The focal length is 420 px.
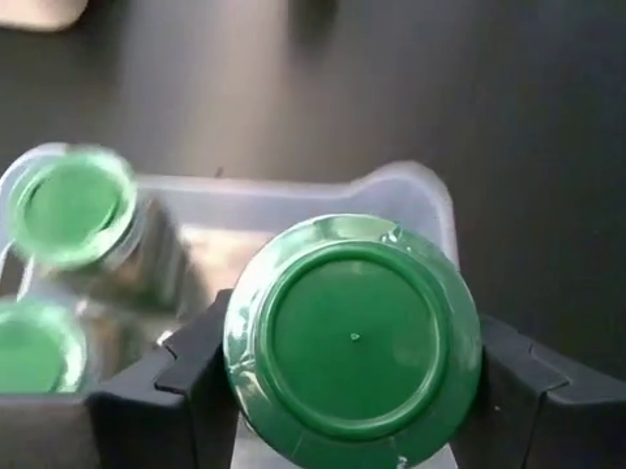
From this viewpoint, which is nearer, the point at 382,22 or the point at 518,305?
the point at 518,305

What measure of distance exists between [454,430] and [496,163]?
26.3 centimetres

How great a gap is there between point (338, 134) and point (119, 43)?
173 millimetres

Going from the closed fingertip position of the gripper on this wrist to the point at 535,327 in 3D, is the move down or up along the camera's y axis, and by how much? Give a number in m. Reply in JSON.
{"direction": "down", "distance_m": 0.036}

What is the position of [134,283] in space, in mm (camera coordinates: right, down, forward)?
(-74, 20, 171)

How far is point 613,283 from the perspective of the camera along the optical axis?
276mm

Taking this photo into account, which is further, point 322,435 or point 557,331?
point 557,331

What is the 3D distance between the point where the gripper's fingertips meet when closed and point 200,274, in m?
0.15

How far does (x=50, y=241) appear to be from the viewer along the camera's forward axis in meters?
0.14

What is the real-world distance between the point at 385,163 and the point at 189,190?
13.1 cm

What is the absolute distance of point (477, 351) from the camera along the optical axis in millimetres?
73

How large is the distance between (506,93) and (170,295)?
0.908 ft

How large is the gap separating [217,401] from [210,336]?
0.041 feet

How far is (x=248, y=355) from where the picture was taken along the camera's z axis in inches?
2.81

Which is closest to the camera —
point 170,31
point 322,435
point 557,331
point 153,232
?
point 322,435

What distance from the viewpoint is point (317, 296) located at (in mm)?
73

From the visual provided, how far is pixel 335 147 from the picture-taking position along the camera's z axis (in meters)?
0.29

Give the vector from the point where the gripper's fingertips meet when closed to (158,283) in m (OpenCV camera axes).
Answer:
(-0.075, 0.002, 0.080)

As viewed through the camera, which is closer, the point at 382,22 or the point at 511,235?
the point at 511,235

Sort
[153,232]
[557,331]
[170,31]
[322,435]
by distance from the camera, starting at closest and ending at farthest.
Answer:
[322,435], [153,232], [557,331], [170,31]

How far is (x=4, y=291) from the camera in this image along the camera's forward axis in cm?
23.3

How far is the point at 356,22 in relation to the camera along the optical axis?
0.33 meters

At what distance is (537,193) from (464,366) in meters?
0.26

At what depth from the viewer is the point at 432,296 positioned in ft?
0.24

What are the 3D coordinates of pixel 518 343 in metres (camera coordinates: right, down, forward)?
(0.036, 0.019, 0.075)

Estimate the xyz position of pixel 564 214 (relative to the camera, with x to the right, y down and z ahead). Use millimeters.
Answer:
(167, -13, 289)

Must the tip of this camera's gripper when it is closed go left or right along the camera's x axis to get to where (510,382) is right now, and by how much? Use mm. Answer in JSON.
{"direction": "right", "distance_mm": 26}
